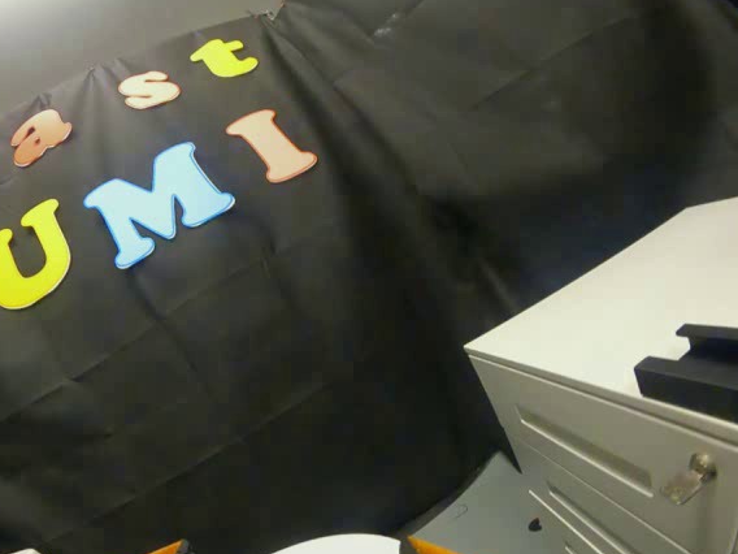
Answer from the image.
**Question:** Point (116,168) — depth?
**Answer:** 1.048 meters

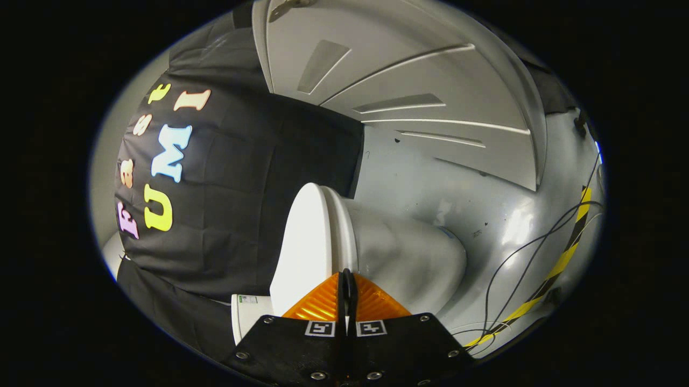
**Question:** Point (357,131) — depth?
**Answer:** 1.092 meters

